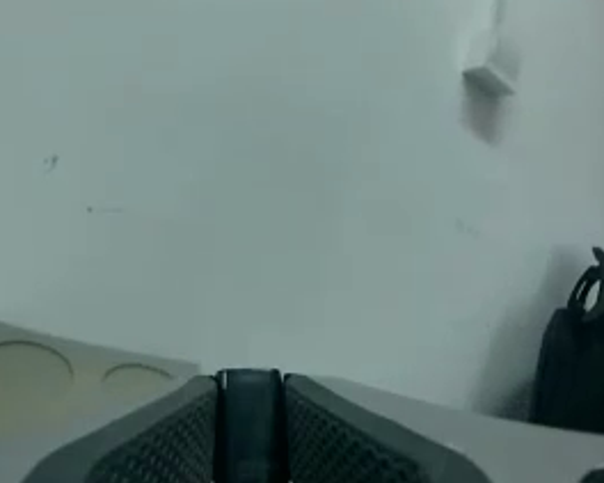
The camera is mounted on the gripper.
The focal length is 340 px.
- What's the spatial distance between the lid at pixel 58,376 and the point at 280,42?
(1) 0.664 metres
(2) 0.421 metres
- (2)
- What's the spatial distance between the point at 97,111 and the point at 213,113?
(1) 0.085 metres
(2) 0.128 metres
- (2)
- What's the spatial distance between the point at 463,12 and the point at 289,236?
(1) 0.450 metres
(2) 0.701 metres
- (1)
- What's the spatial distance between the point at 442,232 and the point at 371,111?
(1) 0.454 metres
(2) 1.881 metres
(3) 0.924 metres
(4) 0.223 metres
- (4)
